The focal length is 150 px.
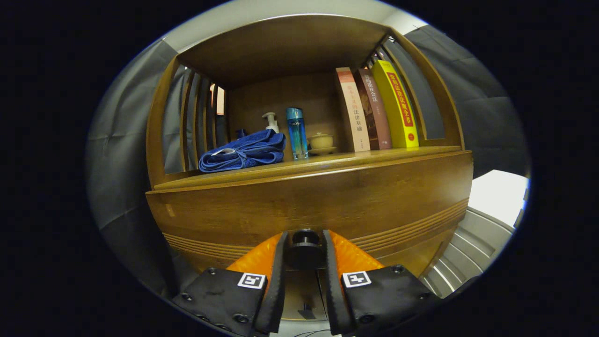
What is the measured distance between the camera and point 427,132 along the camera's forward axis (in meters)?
0.253

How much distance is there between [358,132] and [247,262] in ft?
1.190

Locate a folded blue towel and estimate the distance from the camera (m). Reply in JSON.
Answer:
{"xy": [243, 152], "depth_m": 0.279}

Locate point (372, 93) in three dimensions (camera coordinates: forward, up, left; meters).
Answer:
(0.320, 0.246, -0.180)

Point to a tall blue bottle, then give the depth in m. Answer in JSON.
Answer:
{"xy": [297, 134], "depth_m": 0.478}

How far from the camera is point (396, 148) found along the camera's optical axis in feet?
1.054

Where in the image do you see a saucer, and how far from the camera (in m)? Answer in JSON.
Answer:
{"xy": [323, 151], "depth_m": 0.454}

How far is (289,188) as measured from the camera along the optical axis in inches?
6.60

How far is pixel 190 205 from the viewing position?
0.586ft

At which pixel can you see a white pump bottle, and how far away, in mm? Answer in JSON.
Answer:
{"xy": [271, 123], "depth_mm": 494}

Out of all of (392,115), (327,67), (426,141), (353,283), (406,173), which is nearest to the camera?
(353,283)

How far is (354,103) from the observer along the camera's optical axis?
327 mm

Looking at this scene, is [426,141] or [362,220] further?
[426,141]

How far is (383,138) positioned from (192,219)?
0.449 meters

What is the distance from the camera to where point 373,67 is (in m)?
0.285

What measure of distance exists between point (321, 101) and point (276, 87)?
0.613ft

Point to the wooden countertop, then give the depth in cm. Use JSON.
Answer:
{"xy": [355, 159], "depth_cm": 16.9}

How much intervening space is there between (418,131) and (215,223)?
17.32 inches

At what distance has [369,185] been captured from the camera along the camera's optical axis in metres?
0.164

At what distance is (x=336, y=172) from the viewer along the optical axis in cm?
16.4

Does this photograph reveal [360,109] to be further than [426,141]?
Yes

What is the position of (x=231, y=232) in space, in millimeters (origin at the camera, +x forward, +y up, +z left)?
(176, -88, 96)
